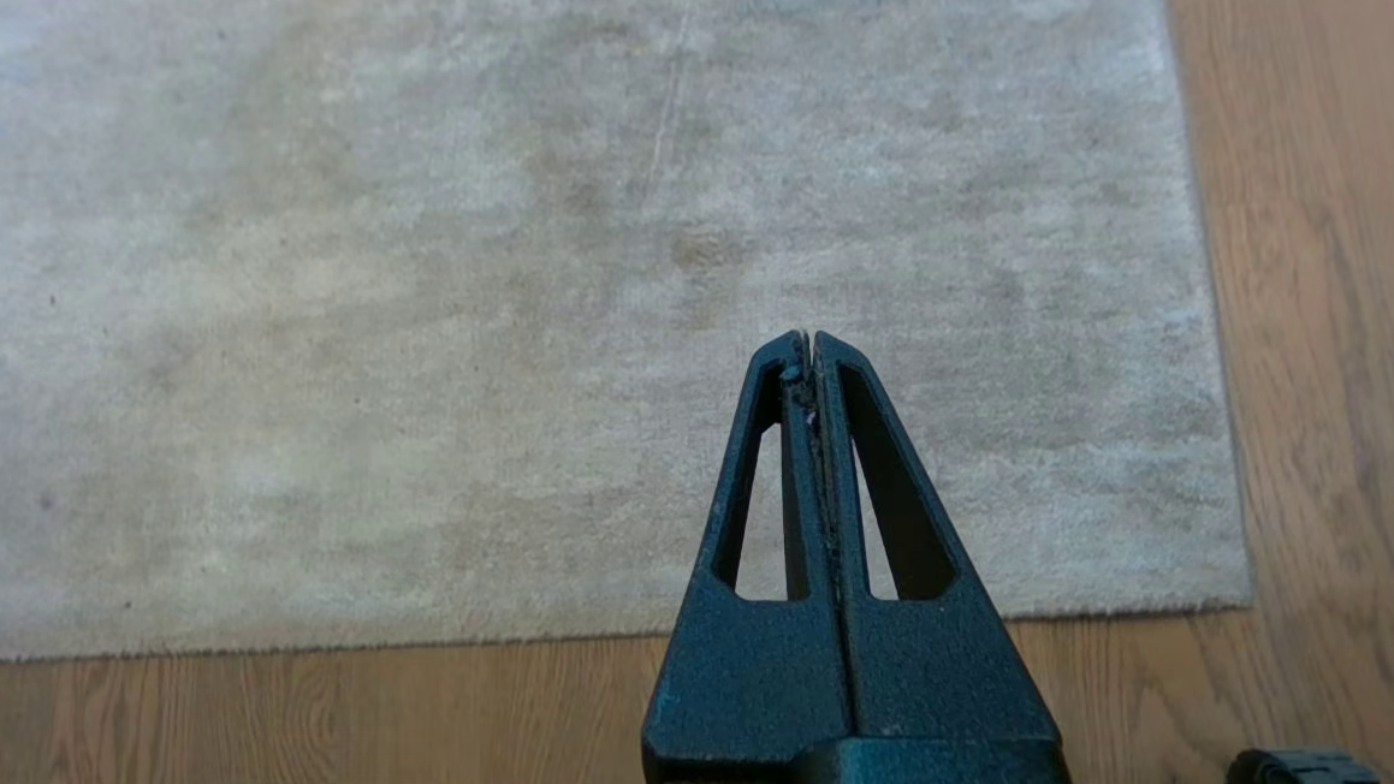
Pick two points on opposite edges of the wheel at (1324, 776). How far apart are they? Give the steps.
Real size ≈ 10.8 cm
Edges: (1227, 775), (1379, 778)
Size in the image = sqrt((1379 - 1227)^2 + (778 - 775)^2) = 152 px
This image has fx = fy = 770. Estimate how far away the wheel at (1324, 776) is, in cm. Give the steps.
Depth = focal length * real size / size in the image = 770 * 10.8 / 152 = 54.7 cm
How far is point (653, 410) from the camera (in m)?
0.672
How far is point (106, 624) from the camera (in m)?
0.682
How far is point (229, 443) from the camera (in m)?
0.700
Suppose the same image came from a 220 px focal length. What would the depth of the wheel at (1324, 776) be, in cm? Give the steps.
Depth = focal length * real size / size in the image = 220 * 10.8 / 152 = 15.6 cm
